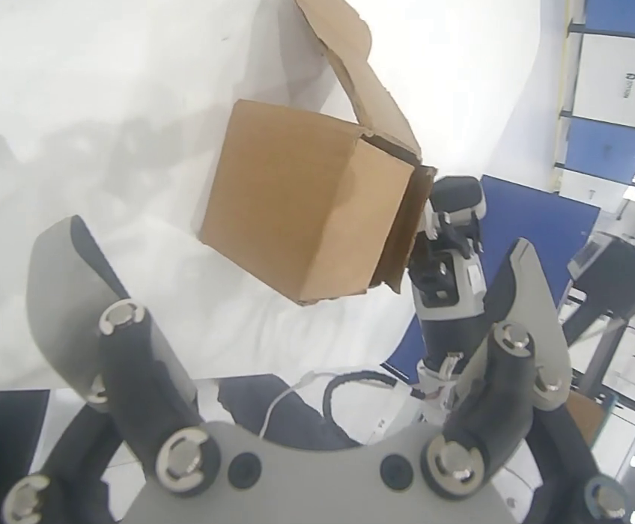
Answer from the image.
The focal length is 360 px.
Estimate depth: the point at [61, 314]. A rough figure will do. about 9 cm
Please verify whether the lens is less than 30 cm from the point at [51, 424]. no
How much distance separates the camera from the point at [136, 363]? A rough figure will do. about 8 cm
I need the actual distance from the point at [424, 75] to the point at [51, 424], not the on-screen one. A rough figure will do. about 64 cm
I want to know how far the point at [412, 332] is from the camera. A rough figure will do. about 61 cm
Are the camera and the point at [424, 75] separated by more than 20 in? no
